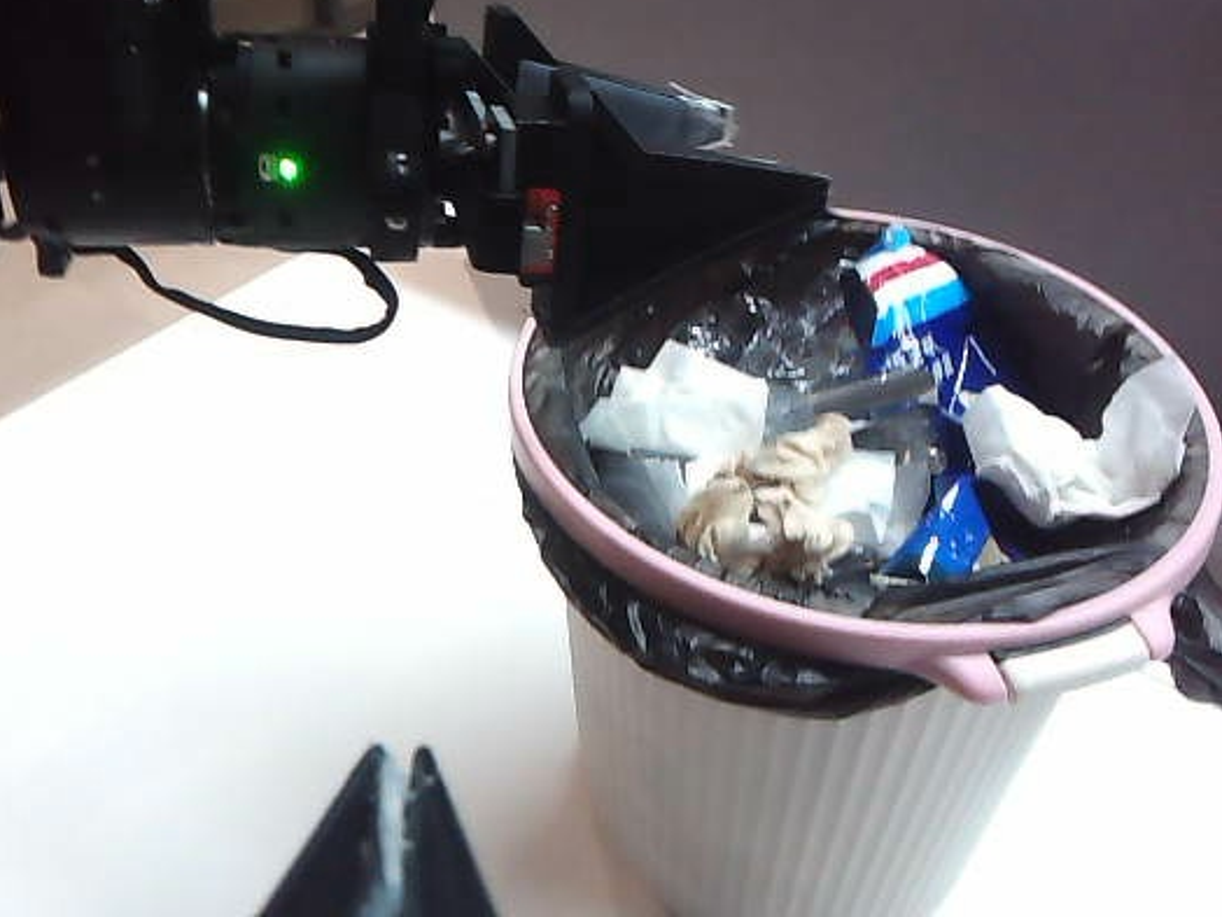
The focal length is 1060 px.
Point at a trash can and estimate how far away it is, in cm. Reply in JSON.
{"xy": [843, 801], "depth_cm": 37.2}
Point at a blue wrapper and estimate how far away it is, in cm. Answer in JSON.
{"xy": [940, 554], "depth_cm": 33.7}
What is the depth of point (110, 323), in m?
2.309
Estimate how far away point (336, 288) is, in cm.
96.8
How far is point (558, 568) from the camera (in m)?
0.355
